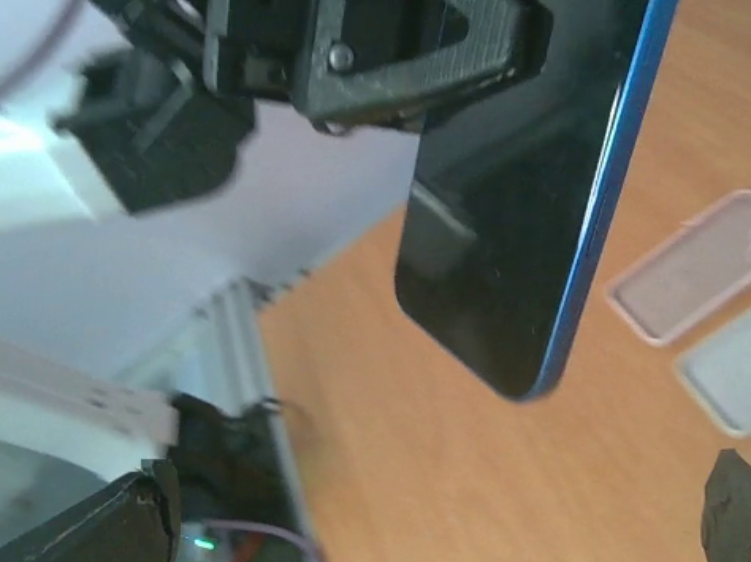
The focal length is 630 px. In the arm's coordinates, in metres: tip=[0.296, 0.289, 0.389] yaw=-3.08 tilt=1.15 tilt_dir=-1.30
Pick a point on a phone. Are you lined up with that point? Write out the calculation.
Phone: pixel (548, 162)
Going straight down, the gripper lands: below the image
Gap right in the image ≈ 0.022 m
Gap up in the image ≈ 0.079 m
Image right, in the arm's axes = (cos(yaw), sin(yaw)) = (cos(-3.08), sin(-3.08)) = (-0.998, -0.062)
Image up, in the arm's axes = (-sin(yaw), cos(yaw)) = (0.062, -0.998)
Move = gap right × image right + gap up × image up = 0.022 × (-0.998, -0.062) + 0.079 × (0.062, -0.998) = (-0.017, -0.080) m
Goal = tip + move = (0.296, 0.289) + (-0.017, -0.080) = (0.279, 0.209) m
Distance to move = √((-0.017)² + (-0.080)²) = 0.082 m
Lined up (within 0.02 m)? 0.082 ≥ 0.02, so no
